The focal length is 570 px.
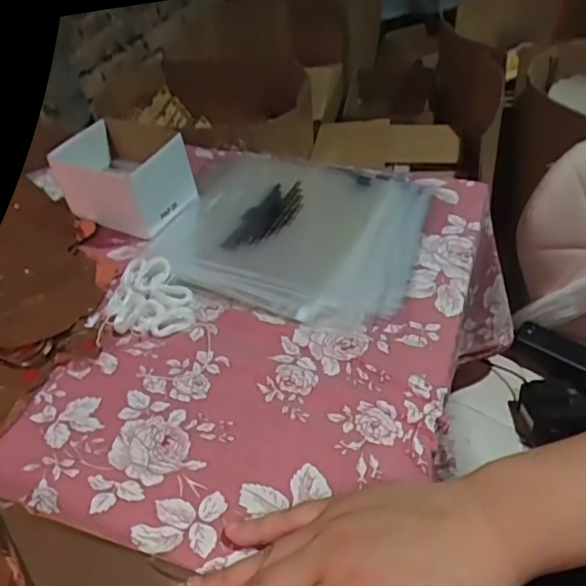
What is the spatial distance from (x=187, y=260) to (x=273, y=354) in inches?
5.43

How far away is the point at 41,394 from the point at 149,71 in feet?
4.498

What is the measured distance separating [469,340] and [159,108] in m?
1.231

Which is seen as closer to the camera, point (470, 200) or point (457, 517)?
point (457, 517)

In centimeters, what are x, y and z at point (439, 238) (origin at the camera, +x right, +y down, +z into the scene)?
(14.6, -5.4, 57.4)

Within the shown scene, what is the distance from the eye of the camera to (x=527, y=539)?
0.312 meters

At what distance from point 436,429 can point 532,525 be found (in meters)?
0.119

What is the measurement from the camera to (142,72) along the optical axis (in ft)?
5.325

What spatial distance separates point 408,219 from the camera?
605 mm

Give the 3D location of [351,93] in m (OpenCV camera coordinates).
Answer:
(0.199, -0.676, 1.947)

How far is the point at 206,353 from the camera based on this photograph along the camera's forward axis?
484mm

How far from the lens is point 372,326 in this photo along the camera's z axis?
49.6 centimetres

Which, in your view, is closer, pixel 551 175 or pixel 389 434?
pixel 389 434

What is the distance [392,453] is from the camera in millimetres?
407

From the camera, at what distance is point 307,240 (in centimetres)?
57.4

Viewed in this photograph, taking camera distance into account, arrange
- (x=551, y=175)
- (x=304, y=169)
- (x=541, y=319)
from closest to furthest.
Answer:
1. (x=304, y=169)
2. (x=551, y=175)
3. (x=541, y=319)

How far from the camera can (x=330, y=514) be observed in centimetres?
33.6

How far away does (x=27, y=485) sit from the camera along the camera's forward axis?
410 millimetres

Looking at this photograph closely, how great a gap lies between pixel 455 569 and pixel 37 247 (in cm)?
51.3

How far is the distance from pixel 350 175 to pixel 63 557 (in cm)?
46.2

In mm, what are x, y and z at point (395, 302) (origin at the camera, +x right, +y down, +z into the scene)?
(92, 9, 514)

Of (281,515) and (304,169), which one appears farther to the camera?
(304,169)

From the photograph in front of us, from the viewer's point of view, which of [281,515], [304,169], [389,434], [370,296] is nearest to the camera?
[281,515]
